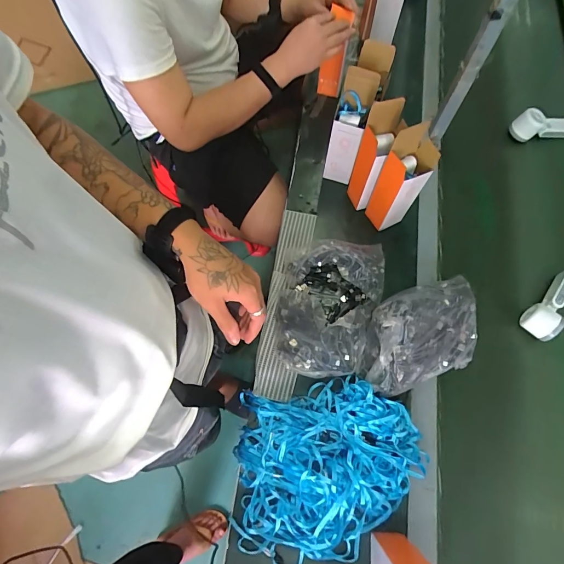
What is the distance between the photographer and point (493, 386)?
113.7 cm

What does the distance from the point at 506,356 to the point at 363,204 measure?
0.750 metres

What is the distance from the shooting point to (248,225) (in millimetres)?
1032

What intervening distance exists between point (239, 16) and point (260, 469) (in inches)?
48.56

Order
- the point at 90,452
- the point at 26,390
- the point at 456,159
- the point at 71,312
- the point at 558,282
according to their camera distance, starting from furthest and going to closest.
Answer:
the point at 456,159 > the point at 558,282 > the point at 90,452 > the point at 71,312 > the point at 26,390

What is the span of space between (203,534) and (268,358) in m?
0.973

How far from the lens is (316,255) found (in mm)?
740

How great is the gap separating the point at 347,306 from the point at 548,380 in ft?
2.514

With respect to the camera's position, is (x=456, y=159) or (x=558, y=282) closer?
(x=558, y=282)

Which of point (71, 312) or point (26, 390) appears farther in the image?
point (71, 312)

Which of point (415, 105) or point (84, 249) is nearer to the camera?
point (84, 249)

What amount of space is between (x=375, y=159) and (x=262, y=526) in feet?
2.283

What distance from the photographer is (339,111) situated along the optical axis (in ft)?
2.284

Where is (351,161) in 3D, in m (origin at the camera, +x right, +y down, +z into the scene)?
(0.147, -0.255, 0.749)

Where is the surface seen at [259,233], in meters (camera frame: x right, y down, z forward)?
(-0.066, -0.142, 1.031)

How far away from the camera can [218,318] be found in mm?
449

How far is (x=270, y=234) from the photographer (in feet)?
3.325

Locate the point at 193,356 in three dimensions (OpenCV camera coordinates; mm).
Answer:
(-124, 104, 492)

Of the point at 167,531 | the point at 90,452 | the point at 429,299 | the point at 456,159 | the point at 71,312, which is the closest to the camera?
the point at 71,312

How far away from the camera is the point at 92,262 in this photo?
29.9 centimetres

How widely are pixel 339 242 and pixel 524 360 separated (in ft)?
2.625

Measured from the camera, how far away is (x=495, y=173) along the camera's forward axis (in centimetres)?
102.5

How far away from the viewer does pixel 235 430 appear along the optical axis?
1.433m
